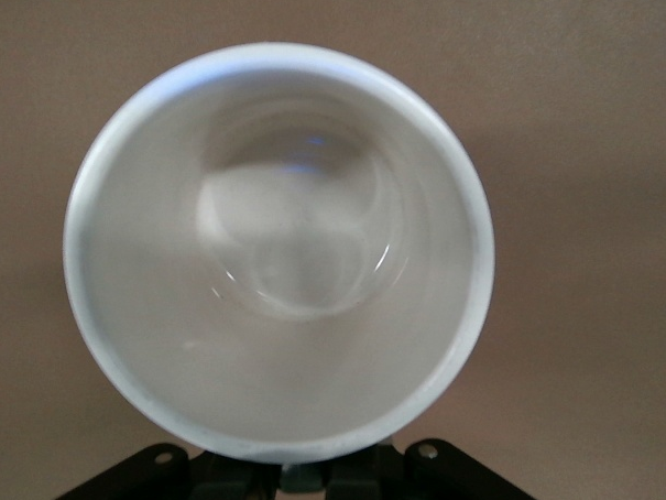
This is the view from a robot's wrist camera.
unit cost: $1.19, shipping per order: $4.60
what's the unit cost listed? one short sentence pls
The unit cost is $1.19.

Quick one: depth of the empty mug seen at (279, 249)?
173 mm

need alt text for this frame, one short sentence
View into an empty pale cup at a black gripper, against a plain brown background.

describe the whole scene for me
The camera looks straight down into an empty white or light grey cup with a glossy inside. Two black gripper fingers come in from the bottom edge and meet at the rim. The background is a plain brown surface, and the image is a bit blurry.

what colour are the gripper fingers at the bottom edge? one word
Black

